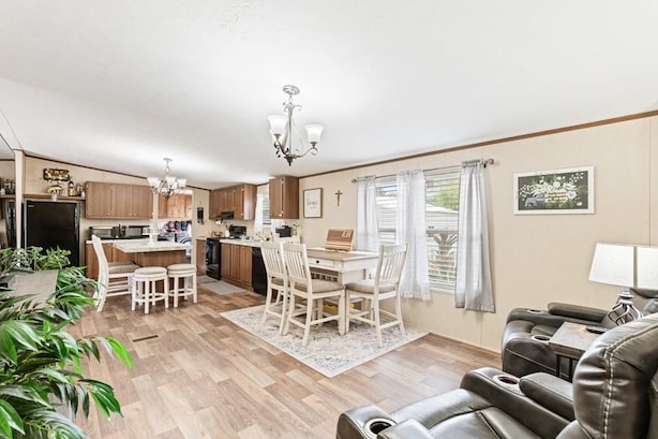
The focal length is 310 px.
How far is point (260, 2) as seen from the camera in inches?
59.5

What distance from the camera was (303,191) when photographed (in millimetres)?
5673

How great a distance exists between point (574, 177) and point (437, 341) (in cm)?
212

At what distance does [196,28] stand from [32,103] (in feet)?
9.45

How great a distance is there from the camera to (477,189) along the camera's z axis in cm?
322

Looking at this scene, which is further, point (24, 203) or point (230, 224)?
point (230, 224)

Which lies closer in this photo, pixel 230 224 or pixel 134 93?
pixel 134 93

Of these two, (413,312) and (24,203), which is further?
(24,203)

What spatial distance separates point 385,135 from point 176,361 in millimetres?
3042

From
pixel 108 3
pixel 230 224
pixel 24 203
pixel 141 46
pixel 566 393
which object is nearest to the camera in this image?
pixel 566 393

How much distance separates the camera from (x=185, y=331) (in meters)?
3.70

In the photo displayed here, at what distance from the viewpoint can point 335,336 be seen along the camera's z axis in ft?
11.6

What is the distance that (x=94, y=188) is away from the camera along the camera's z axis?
21.6 feet

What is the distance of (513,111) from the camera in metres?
2.46

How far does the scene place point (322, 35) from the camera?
1714 millimetres

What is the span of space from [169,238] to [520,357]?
29.0 ft

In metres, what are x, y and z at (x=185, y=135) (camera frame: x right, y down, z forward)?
(-1.82, -1.07, 3.92)

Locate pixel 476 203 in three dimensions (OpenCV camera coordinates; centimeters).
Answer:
(157, -17, 323)

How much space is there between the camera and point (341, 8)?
4.90 feet

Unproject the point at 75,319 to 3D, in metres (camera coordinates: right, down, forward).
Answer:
(-0.90, 0.35, 1.10)

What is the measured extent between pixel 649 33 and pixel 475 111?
1.08 m

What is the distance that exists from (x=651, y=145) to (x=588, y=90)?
30.6 inches

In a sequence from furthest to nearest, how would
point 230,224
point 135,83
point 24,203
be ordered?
point 230,224, point 24,203, point 135,83
